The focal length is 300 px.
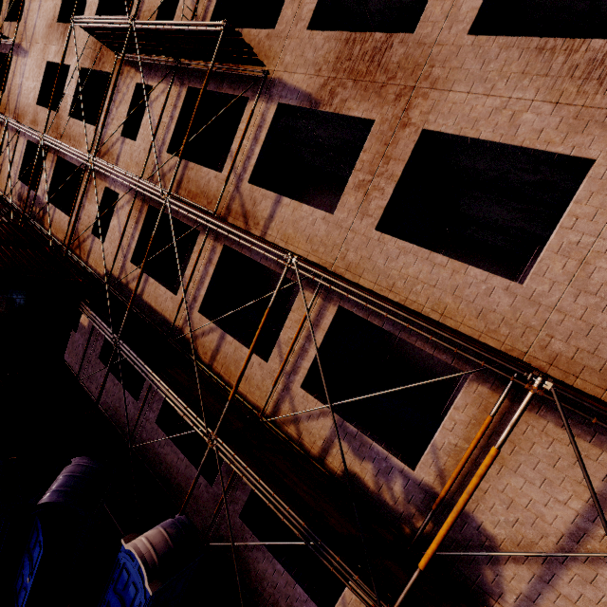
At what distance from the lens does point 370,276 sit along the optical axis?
21.5 ft

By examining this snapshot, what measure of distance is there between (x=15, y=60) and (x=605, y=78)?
27.0 meters

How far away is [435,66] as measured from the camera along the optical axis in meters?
6.12

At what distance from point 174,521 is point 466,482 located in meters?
5.81

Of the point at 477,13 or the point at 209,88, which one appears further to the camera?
the point at 209,88

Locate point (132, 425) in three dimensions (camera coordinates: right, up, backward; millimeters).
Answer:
(-5857, -4169, -10383)

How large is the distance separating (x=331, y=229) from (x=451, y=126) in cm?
305

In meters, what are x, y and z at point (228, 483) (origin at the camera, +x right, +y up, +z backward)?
(-1.95, -4.65, -7.86)

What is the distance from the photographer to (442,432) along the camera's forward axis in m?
5.71

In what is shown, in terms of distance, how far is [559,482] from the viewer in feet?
15.9

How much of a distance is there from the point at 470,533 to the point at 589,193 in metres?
6.09

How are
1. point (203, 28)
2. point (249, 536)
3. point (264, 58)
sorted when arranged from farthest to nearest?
1. point (264, 58)
2. point (249, 536)
3. point (203, 28)

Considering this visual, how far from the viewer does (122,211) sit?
1134 cm

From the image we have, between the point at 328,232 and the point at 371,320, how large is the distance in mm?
2269

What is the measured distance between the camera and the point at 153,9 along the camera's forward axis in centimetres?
1105

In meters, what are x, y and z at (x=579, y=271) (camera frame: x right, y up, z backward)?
(4.43, 0.51, -4.87)

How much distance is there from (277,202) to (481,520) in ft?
25.9

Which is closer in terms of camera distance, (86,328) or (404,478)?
(404,478)

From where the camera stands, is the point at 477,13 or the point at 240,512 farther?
the point at 240,512

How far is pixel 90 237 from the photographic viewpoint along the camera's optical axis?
40.6ft

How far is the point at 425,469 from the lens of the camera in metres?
5.82

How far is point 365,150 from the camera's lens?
676 cm

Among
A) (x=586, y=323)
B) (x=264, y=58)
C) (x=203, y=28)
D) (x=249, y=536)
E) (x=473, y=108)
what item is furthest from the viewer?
(x=264, y=58)
